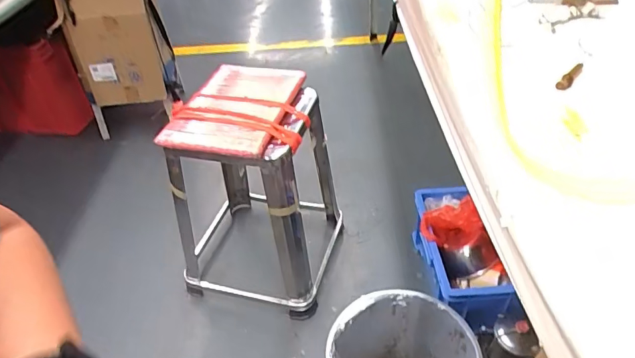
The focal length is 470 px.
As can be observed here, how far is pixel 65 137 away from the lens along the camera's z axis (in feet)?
7.38

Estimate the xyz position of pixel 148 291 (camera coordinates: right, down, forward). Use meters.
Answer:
(-0.787, 0.522, 2.204)

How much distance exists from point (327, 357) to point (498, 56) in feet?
1.92

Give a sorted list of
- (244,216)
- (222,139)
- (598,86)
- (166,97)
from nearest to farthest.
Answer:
(598,86)
(222,139)
(244,216)
(166,97)

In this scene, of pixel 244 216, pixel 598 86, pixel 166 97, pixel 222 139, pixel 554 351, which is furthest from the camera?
pixel 166 97

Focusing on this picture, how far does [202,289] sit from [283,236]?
338mm

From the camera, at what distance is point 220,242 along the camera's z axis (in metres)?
1.62

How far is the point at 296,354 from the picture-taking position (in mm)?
1203

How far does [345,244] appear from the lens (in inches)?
57.42

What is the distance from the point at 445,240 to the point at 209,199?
31.41 inches

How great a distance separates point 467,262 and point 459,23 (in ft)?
2.21

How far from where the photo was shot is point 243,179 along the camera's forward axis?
166.3 cm

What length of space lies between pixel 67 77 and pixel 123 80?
26.5cm

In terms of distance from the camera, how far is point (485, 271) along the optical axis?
112.9cm

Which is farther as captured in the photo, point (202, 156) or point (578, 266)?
point (202, 156)

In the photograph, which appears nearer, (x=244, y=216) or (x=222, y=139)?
(x=222, y=139)

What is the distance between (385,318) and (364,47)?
190.7cm

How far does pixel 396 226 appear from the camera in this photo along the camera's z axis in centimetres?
150.1

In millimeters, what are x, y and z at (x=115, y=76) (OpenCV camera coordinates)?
(-819, -417, 1920)

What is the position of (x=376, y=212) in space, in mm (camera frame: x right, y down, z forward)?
(189, 109, 1525)

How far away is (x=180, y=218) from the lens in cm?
121.1

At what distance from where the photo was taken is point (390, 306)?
950 mm
